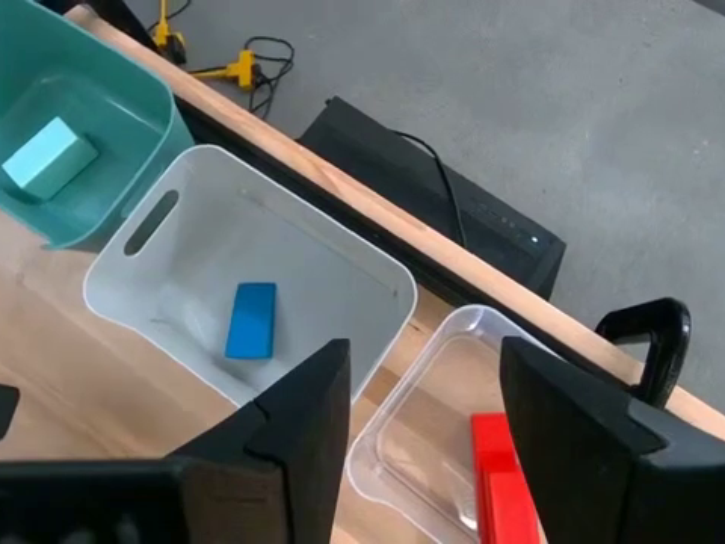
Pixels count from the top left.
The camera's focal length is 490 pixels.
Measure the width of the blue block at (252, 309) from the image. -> 3.3 centimetres
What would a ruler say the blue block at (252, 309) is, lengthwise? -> 6.2 centimetres
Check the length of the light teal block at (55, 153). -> 6.1 centimetres
